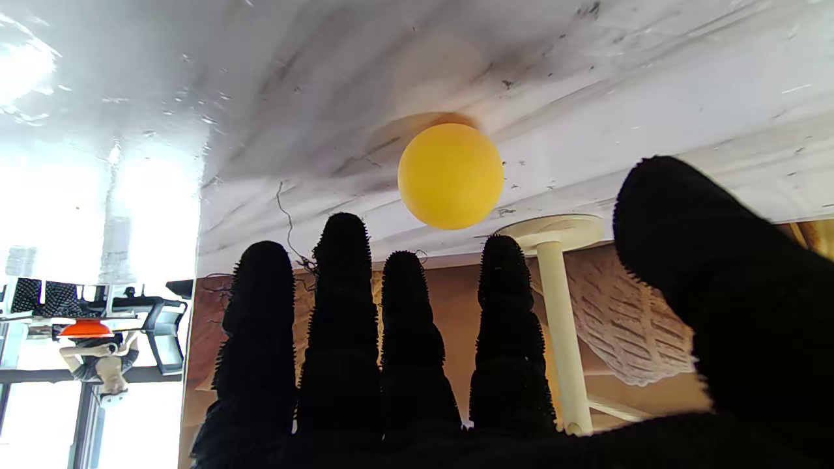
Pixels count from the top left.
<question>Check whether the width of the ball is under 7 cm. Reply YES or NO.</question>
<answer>YES</answer>
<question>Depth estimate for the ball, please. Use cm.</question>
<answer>12.0 cm</answer>
